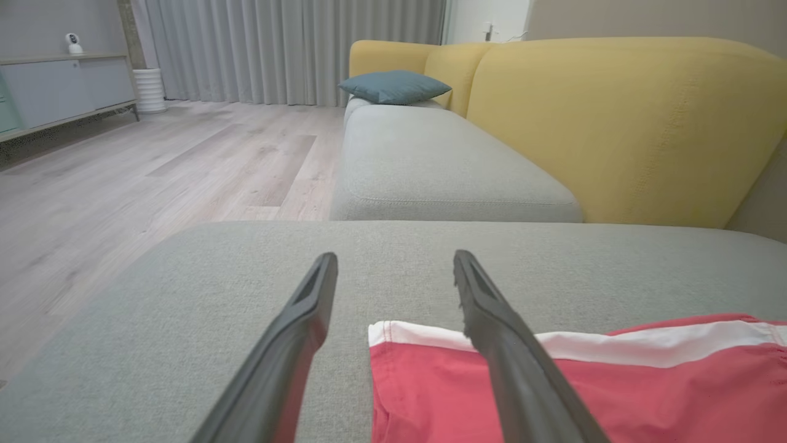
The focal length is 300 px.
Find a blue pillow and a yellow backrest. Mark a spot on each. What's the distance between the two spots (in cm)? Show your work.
Blue pillow: pixel (394, 86), depth ≈ 156.6 cm
Yellow backrest: pixel (615, 122), depth ≈ 63.2 cm
Offset in the image plane ≈ 71.6 cm
Depth offset = 156.6 − 63.2 = 93.4 cm
Total distance = √(offset in the image plane² + depth offset²) = √(71.6² + 93.4²) = 117.7 cm
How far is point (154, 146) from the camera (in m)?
1.848
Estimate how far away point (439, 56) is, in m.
2.092
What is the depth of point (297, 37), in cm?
311.9
